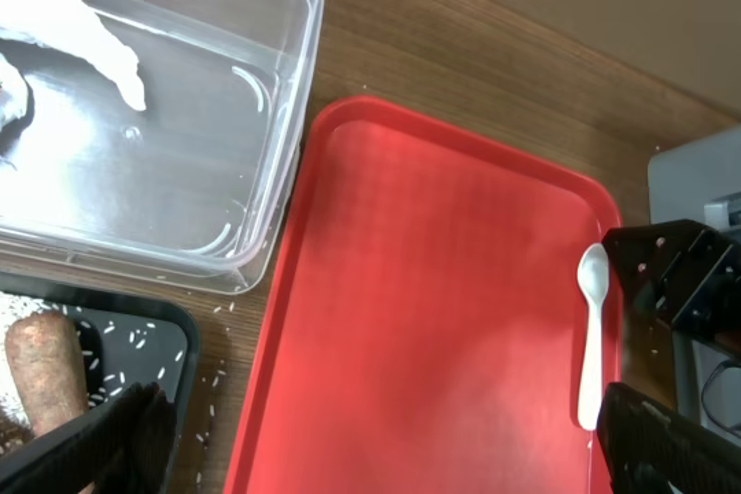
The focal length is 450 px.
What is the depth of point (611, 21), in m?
0.442
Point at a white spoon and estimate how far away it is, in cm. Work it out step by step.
Pixel: (594, 261)
Edges: (593, 244), (593, 430)
Span in pixels = 430 − 244 = 186 px
Actual span ≈ 16.0 cm
Distance from the camera = focal length × actual span ÷ span in pixels = 450 × 16.0 ÷ 186 = 38.7 cm
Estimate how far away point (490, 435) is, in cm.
34.3
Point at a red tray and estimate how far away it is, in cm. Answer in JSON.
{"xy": [410, 398], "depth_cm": 32.8}
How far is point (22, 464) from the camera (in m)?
0.060
